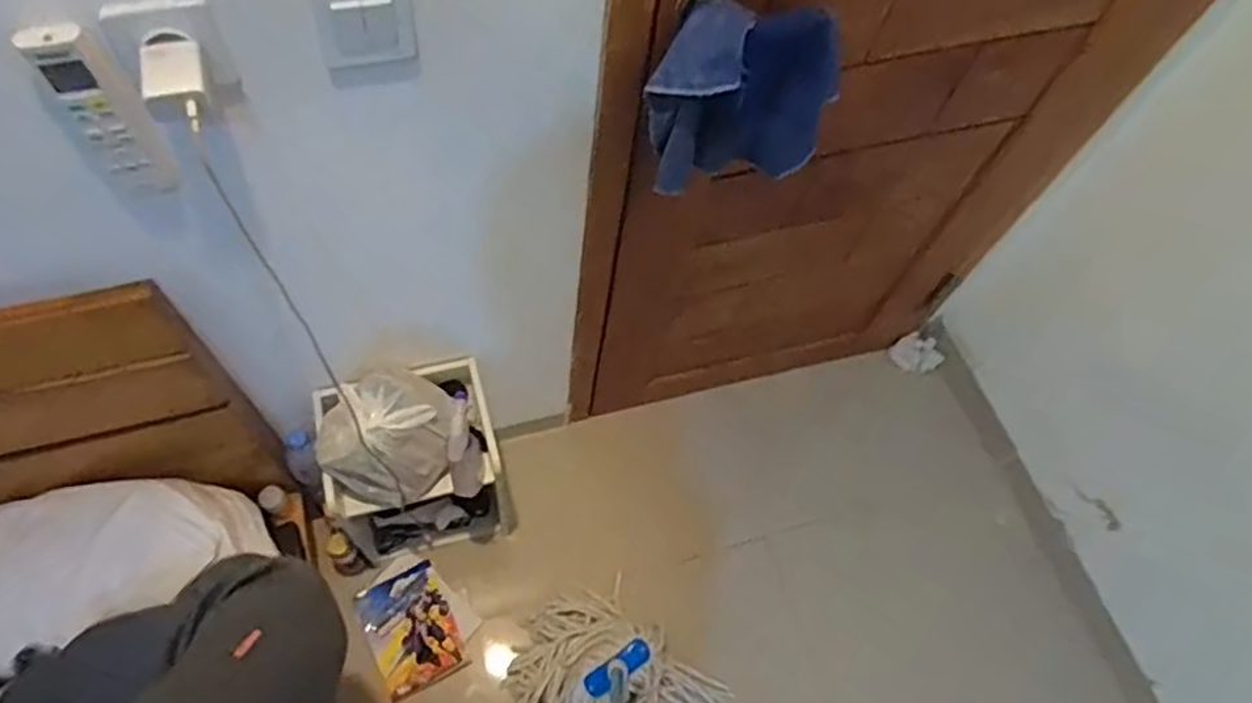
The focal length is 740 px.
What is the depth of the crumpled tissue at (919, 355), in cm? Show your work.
Edges: (888, 355), (944, 355)
True size ≈ 12.7 cm
Size in the image = 944 - 888 = 56 px
Distance = focal length × true size / size in the image = 740 × 12.7 / 56 = 167.8 cm
